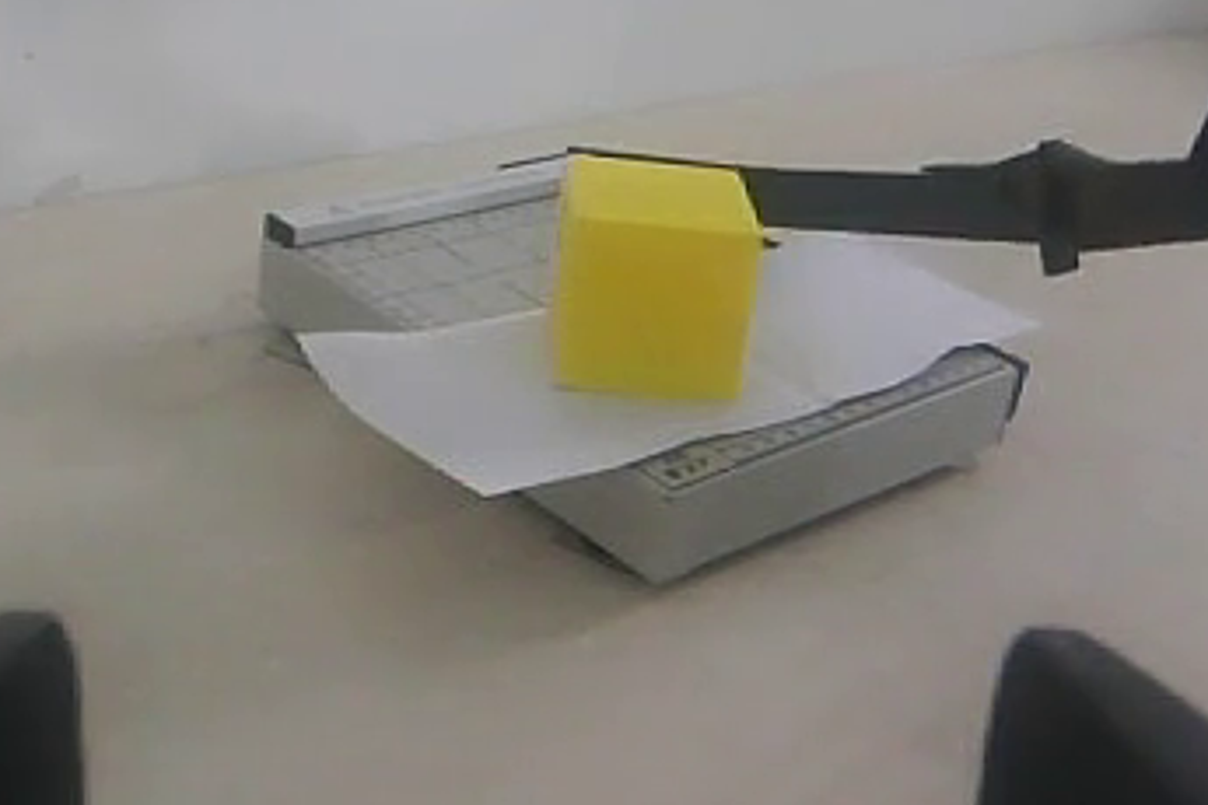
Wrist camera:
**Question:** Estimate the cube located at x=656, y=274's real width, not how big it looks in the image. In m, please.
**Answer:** 0.064 m.

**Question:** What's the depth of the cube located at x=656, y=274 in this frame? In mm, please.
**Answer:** 535 mm.

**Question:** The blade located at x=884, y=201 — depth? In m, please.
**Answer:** 0.621 m.

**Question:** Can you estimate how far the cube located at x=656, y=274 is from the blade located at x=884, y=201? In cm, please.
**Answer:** 12.8 cm.

